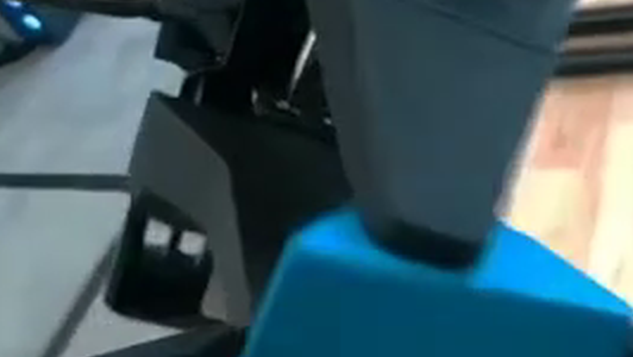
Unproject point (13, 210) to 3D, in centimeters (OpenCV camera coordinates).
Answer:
(-106.6, 11.7, 275.9)

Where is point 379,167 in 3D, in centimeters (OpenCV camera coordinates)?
(0.7, -0.1, 8.2)

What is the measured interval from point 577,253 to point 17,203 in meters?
2.542

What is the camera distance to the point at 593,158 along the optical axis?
2.045ft

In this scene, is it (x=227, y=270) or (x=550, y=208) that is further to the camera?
(x=550, y=208)

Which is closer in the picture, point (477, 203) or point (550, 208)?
point (477, 203)

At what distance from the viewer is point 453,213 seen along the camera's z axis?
0.078 meters

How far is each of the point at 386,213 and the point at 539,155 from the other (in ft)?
1.977

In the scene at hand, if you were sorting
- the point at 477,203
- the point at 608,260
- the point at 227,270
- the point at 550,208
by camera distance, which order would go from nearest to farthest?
the point at 477,203 < the point at 227,270 < the point at 608,260 < the point at 550,208

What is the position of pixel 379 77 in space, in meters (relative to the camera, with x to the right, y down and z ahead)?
(0.007, -0.011, 0.087)

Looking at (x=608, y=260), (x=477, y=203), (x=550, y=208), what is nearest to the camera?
(x=477, y=203)

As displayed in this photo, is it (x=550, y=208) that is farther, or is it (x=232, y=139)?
(x=550, y=208)

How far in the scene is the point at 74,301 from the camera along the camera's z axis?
2.254 metres

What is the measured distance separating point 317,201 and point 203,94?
43 mm

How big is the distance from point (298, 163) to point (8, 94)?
3592mm

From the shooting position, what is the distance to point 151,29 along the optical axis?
3.251m

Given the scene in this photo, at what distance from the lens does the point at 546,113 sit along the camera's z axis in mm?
681

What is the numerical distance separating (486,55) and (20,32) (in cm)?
375.6

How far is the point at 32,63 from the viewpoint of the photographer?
3560mm

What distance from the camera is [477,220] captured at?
3.05 inches

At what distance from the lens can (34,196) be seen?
9.043ft

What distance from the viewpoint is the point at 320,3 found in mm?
102
